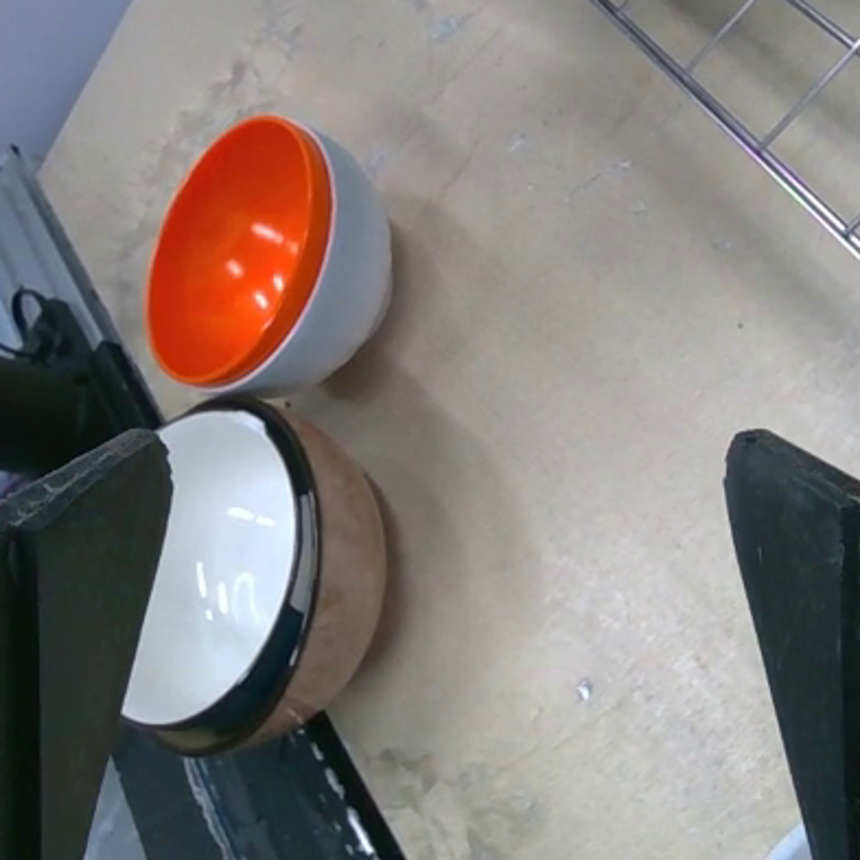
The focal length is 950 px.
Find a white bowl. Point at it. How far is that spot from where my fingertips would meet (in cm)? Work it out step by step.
Where the fingertips would meet: pixel (447, 448), depth ≈ 15.0 cm
White bowl: pixel (230, 574), depth ≈ 33.6 cm
Ahead = object depth − fingertip depth = 33.6 − 15.0 = 18.6 cm
Right of the fingertips ≈ -7.9 cm
Down from the fingertips ≈ 6.4 cm
Distance = √(ahead² + right² + down²) = √(18.6² + (-7.9)² + 6.4²) = 21.2 cm
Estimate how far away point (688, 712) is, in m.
0.284
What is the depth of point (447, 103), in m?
0.424
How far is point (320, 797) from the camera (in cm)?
36.4
